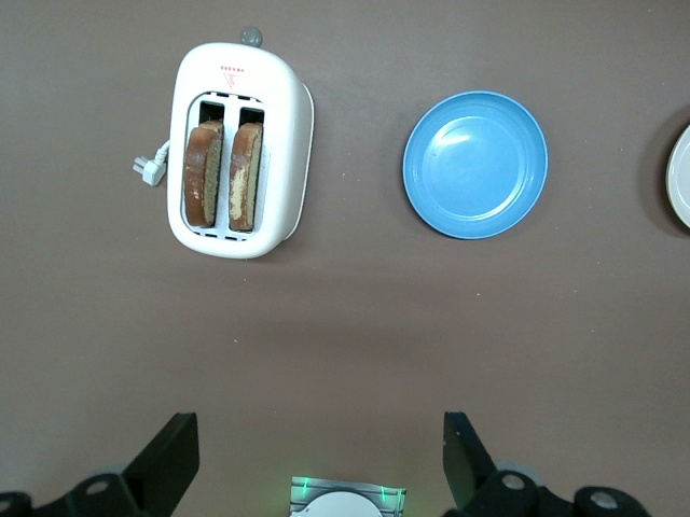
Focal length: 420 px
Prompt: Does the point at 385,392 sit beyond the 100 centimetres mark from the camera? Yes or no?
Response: No.

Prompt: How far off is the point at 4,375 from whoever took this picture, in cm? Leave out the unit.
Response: 66.8

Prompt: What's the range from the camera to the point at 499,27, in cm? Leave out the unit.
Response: 55.0

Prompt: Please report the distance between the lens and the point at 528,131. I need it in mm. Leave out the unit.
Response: 563

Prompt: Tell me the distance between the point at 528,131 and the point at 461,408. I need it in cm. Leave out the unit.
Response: 43.3

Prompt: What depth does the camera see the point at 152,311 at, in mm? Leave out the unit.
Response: 642

